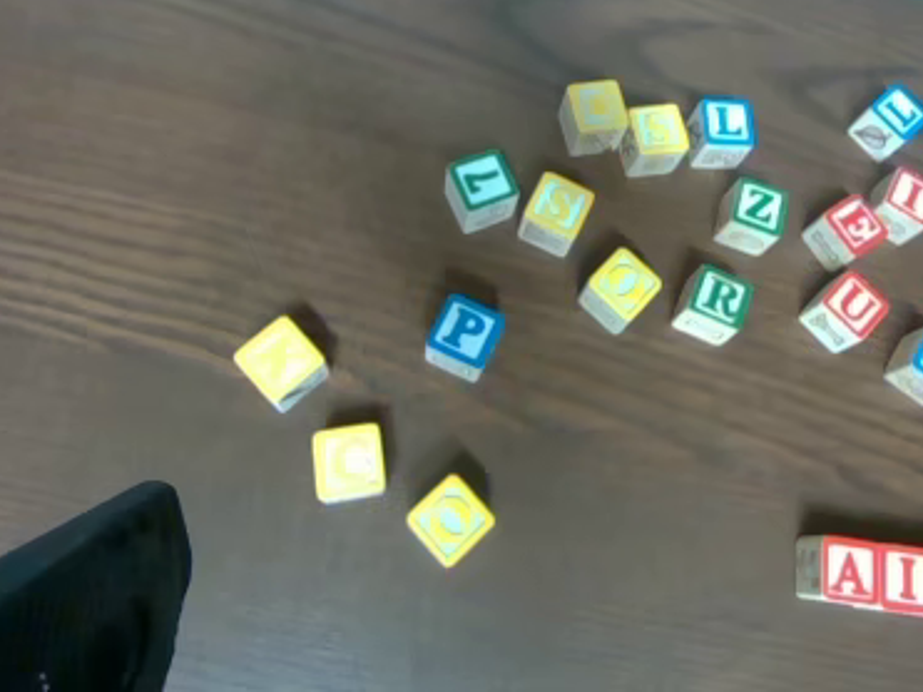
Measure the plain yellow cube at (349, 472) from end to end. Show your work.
Actual size ≈ 3.3 cm
Opposite edges: (345, 426), (353, 500)
Apparent size = √((353 - 345)² + (500 - 426)²) = 74 px
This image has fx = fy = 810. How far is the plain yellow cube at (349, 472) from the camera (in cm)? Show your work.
Distance = focal length · actual size / apparent size = 810 · 3.3 / 74 = 36.1 cm
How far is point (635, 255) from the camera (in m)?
0.459
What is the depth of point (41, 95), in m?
0.429
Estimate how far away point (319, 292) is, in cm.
41.8
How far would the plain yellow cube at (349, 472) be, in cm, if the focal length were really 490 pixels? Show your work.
Distance = focal length · actual size / apparent size = 490 · 3.3 / 74 = 21.9 cm
